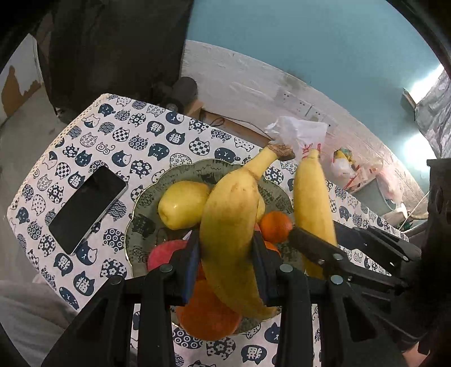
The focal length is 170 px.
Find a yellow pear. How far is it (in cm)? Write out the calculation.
Location: (183, 207)
Opposite edges: (173, 229), (190, 181)
Size in pixels = sqrt((190 - 173)^2 + (229 - 181)^2) = 51 px
Actual size: about 6.9 cm
Depth = focal length * actual size / size in pixels = 170 * 6.9 / 51 = 23.0 cm
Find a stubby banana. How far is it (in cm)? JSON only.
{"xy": [231, 226], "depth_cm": 9.8}
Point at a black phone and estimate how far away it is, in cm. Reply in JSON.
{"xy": [87, 209], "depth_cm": 21.2}
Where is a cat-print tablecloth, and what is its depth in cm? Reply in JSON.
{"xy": [127, 135], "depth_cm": 30.0}
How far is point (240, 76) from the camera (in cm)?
67.5
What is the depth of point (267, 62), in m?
0.581
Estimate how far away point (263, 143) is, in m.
0.907
